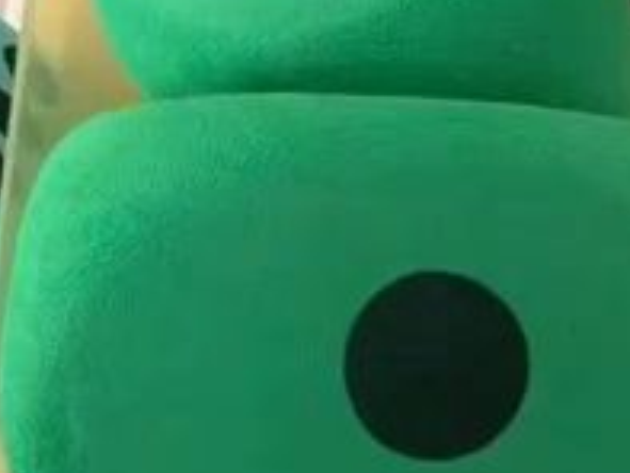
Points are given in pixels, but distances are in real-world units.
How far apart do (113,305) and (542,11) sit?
0.158 feet

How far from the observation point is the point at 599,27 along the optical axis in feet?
0.340

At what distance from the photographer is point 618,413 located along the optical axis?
0.292 feet

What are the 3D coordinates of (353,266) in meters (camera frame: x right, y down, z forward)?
(0.003, 0.003, 0.090)

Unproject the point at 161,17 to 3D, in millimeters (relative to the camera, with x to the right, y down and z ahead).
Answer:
(-16, -22, 109)

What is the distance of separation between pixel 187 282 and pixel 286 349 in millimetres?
10

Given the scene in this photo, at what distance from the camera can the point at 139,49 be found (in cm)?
11.2

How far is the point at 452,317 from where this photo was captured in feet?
0.294

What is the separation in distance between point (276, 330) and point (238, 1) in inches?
1.37

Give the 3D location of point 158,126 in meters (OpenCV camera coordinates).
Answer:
(-0.014, -0.010, 0.094)

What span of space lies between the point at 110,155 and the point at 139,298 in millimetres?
13

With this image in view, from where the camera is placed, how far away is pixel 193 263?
9.0 cm

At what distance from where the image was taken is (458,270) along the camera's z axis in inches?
3.54

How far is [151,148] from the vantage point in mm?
93

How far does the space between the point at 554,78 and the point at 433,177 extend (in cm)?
2.1

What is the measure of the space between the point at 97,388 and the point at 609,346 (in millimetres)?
44

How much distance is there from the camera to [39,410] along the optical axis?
0.090 m

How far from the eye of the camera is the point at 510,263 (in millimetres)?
90
